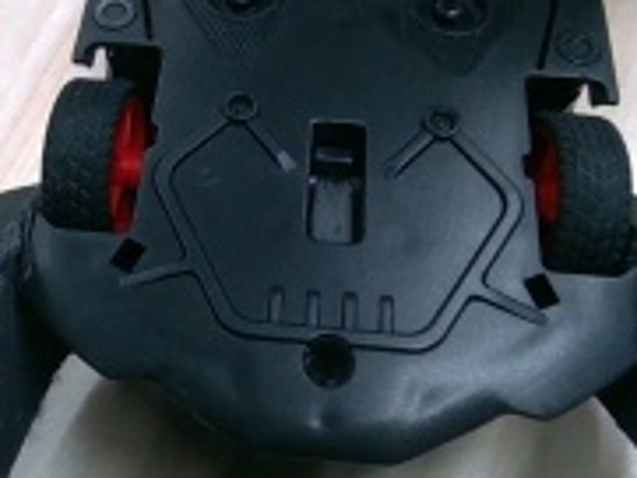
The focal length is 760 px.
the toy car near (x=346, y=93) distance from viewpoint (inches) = 3.1
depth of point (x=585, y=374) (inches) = 2.9
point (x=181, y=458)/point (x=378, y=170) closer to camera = point (x=378, y=170)
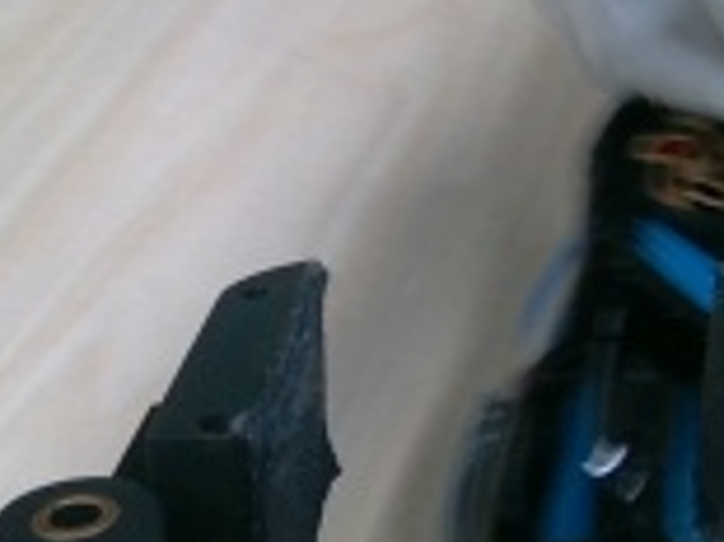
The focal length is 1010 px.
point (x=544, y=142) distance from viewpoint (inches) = 8.8
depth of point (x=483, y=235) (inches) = 8.3
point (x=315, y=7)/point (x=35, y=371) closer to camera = point (x=35, y=371)
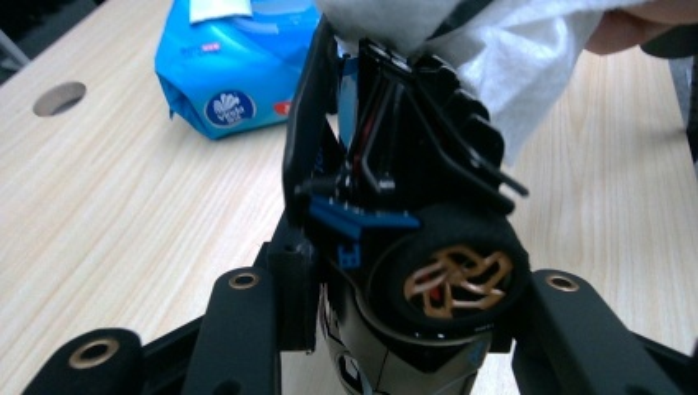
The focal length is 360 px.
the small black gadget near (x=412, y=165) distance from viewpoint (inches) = 2.7
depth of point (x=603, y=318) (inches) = 2.4
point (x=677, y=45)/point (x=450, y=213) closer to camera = point (x=450, y=213)
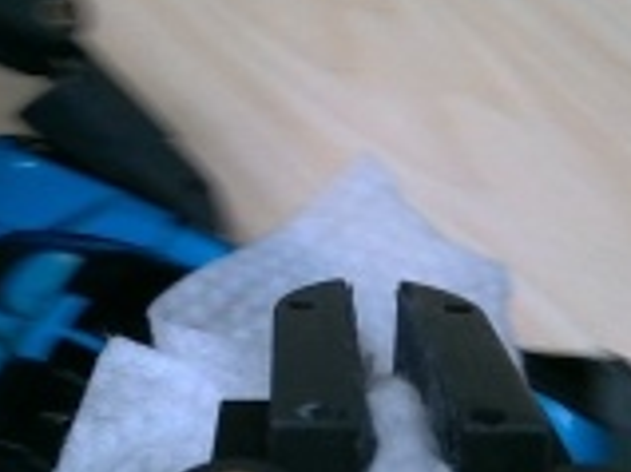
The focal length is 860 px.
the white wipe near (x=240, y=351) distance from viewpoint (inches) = 4.3
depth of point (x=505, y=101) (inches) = 7.7
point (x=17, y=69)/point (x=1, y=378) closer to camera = point (x=1, y=378)
